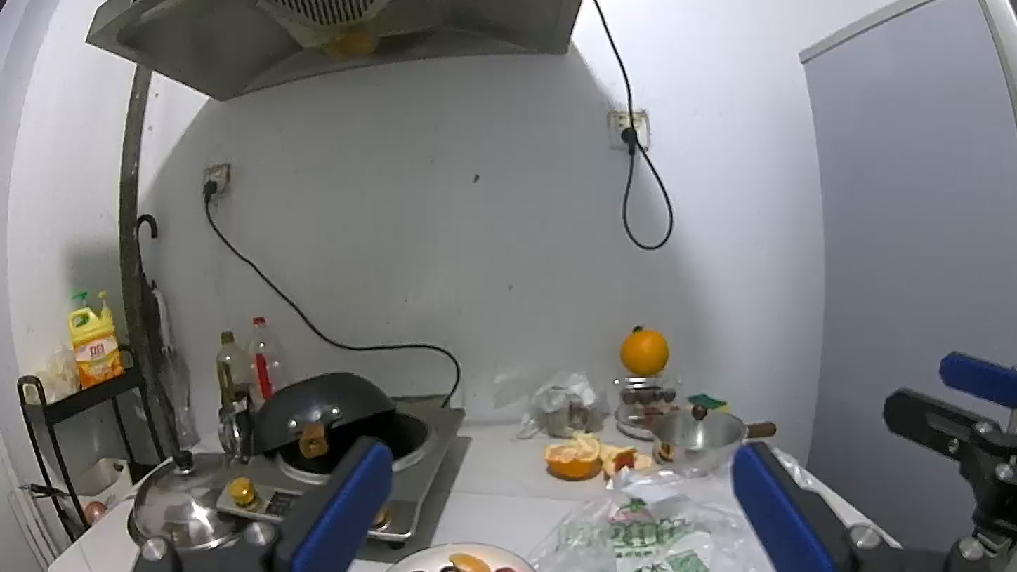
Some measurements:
- the whole orange physical width (inches): 3.7
- spatial distance the black wok seen at (323, 410) to the induction cooker seen at (414, 470) (inches): 7.8
- farther from lens, the whole orange or the black wok: whole orange
- nearer item, the small steel pot vs the crumpled bag: small steel pot
